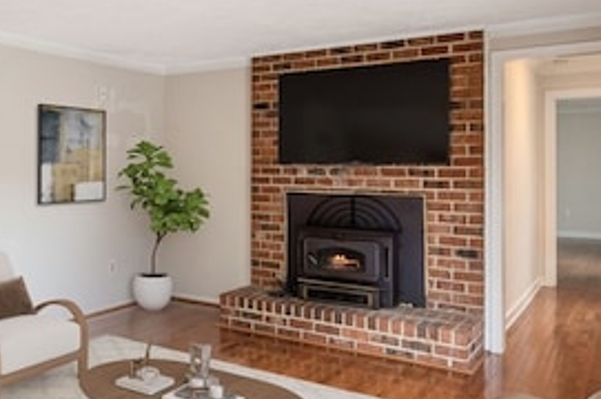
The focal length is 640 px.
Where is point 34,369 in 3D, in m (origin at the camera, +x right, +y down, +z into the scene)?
(-1.64, 1.06, 3.69)

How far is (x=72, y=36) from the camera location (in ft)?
16.6

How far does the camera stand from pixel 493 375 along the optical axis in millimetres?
4967

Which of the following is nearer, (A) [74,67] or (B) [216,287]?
(A) [74,67]

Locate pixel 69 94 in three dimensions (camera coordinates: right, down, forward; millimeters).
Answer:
(-2125, -976, 5568)

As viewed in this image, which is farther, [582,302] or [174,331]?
[582,302]

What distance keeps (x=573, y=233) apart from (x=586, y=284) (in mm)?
5552

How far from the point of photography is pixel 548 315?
23.0ft

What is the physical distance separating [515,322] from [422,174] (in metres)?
1.88

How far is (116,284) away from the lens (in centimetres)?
629

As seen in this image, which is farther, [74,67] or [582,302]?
[582,302]

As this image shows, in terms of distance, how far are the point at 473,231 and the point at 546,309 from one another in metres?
2.26

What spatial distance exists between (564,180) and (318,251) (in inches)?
367

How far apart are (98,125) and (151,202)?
0.93 metres

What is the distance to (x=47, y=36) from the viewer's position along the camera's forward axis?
5.01 meters

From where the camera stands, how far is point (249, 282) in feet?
21.2

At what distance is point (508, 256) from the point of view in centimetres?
625

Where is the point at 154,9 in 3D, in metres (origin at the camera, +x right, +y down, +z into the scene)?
(-1.03, -1.33, 4.34)

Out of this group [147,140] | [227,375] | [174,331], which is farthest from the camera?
[147,140]

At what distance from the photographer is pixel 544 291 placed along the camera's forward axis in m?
8.34

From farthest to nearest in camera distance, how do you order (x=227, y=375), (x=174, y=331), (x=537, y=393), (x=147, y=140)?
1. (x=147, y=140)
2. (x=174, y=331)
3. (x=537, y=393)
4. (x=227, y=375)

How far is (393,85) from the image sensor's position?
572 cm

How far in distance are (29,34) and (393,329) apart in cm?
372
